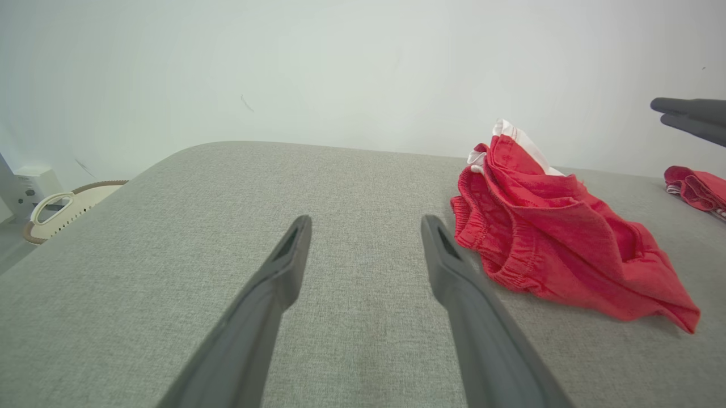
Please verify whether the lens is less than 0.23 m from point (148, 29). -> No
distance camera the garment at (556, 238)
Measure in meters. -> It's roughly 0.18 m from the lens.
